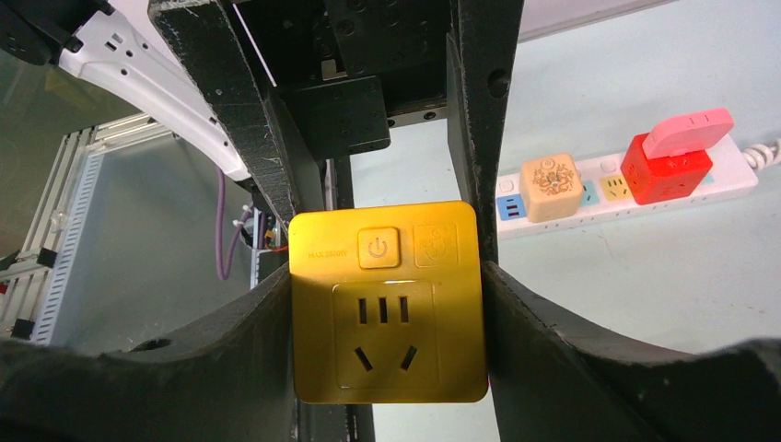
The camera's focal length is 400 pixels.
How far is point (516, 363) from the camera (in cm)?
9.9
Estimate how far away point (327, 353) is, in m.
0.12
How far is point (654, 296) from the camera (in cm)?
43.8
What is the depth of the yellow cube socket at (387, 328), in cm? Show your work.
Actual size: about 5.7 cm
Opposite edges: (383, 207), (391, 401)
Size in pixels = sqrt((391 - 383)^2 + (401 - 207)^2) = 194 px
Depth = focal length * actual size / size in pixels = 400 * 5.7 / 194 = 11.8 cm
